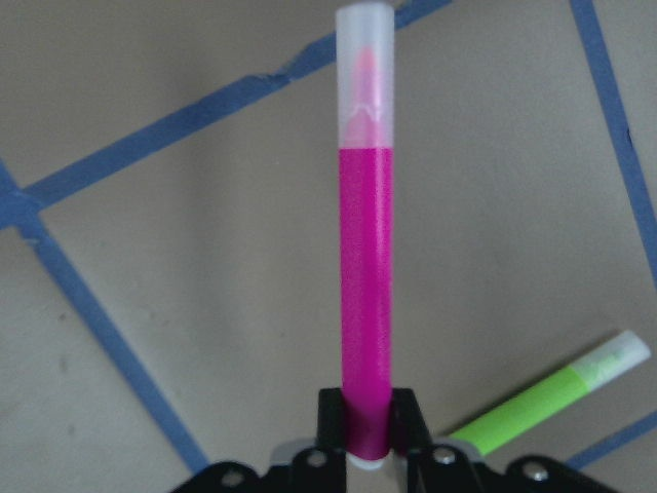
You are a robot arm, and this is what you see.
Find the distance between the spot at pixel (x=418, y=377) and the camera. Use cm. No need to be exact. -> 23
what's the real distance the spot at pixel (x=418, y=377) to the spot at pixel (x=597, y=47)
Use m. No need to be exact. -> 0.17
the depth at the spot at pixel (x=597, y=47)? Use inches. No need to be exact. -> 8
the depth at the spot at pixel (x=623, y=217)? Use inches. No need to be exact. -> 9
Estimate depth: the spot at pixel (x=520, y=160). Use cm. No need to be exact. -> 21
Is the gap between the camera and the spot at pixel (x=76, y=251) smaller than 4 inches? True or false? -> false
